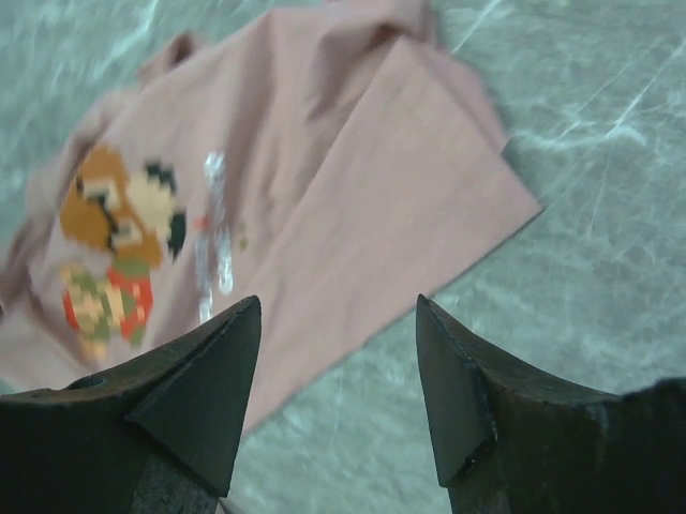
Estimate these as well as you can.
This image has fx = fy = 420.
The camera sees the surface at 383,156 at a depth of 298 mm.
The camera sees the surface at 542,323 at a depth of 291 mm.
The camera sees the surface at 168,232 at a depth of 341 mm.
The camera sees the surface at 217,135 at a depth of 309 mm.
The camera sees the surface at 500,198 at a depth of 291 mm.
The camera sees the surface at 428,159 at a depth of 289 mm.
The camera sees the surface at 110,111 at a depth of 322 mm.
